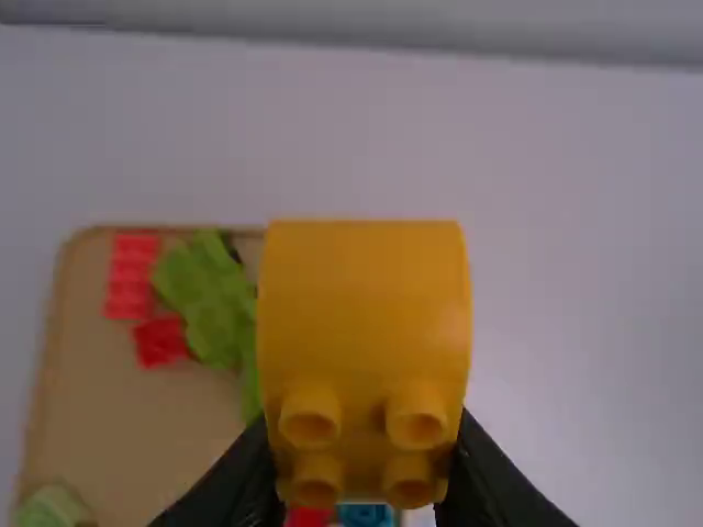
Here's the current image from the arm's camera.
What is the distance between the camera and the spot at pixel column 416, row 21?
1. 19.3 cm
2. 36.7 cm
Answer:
2.
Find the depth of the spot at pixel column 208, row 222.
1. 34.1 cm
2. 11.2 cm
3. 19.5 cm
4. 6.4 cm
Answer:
1.
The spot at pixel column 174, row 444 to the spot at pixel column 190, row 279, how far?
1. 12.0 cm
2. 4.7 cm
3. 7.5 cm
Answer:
1.
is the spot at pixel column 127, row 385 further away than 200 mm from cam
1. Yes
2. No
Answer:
1.
